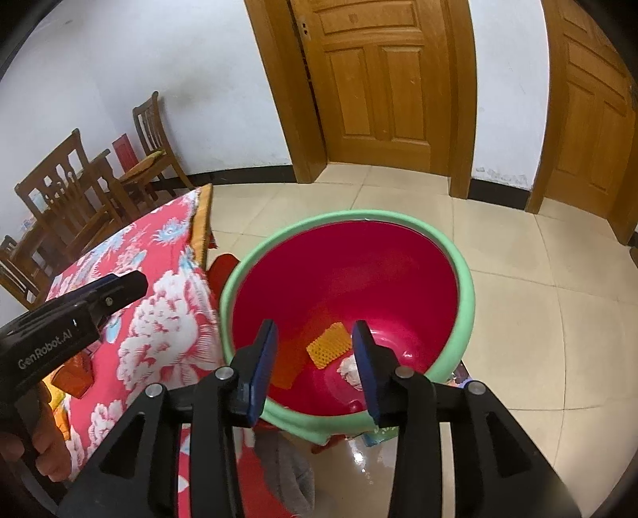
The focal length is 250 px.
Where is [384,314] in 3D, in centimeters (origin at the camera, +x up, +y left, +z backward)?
(-8.4, -11.4, -39.5)

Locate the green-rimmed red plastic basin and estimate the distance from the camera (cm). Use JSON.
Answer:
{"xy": [465, 295], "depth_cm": 16.2}

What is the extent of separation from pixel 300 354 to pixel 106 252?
43.4cm

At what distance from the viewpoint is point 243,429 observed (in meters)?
0.16

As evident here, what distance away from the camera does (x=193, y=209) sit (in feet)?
1.16

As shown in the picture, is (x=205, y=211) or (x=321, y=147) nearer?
(x=205, y=211)

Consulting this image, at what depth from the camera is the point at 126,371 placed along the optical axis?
175mm

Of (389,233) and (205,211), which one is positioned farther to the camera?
(205,211)

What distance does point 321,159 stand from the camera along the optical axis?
4.757 ft

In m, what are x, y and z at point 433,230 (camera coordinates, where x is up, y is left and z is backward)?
(0.033, -0.115, -0.223)

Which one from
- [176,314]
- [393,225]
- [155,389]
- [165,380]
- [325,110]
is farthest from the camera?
[325,110]

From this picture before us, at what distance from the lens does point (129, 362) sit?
0.18 metres

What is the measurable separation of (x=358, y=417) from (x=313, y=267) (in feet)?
0.72

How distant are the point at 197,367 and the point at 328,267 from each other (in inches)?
8.72

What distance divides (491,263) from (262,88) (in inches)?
53.51

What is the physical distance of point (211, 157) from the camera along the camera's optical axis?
153.8cm

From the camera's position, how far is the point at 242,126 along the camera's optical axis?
126.1 centimetres

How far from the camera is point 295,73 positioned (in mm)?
1019
